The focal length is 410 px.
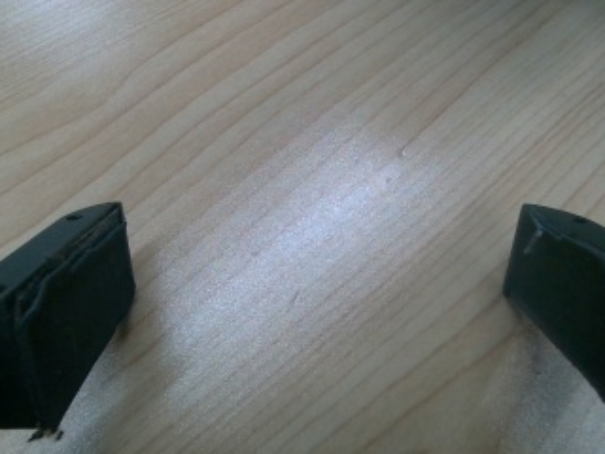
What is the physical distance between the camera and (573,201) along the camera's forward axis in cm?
11.2

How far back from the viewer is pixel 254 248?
0.339ft

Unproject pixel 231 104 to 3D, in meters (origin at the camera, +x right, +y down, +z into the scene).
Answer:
(-0.021, -0.036, 0.120)

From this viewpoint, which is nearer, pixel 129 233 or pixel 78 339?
pixel 78 339

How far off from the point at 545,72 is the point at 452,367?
98 millimetres

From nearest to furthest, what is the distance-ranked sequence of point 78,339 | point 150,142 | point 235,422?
point 78,339
point 235,422
point 150,142

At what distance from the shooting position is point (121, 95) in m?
0.120

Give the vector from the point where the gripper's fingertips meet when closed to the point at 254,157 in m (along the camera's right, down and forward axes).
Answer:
(-0.021, -0.021, 0.002)

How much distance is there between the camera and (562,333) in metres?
0.076

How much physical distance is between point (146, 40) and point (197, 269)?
0.079 meters

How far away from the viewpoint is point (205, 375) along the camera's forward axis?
91mm

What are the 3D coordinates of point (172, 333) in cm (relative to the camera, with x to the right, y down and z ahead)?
(-3.0, 2.5, 9.4)

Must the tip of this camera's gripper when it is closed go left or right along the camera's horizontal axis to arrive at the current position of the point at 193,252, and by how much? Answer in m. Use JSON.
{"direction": "left", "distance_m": 0.035}

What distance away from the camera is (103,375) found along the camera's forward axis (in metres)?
0.090

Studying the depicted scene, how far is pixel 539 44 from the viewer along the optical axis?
13.5 cm

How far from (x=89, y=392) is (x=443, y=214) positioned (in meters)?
0.095

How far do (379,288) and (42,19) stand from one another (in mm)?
136

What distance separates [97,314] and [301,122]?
0.245ft

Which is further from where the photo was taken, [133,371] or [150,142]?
[150,142]

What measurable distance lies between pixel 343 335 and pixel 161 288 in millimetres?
45

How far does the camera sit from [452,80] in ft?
0.418

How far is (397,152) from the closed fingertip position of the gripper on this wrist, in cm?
3.1

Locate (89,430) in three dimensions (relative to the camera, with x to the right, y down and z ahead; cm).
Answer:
(-4.5, 4.3, 8.6)

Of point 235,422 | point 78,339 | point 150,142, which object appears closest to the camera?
point 78,339

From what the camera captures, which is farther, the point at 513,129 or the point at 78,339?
the point at 513,129

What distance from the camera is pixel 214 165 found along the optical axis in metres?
0.112

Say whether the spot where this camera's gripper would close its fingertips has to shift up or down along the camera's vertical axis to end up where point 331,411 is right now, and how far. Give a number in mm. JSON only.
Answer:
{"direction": "down", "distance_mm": 38}
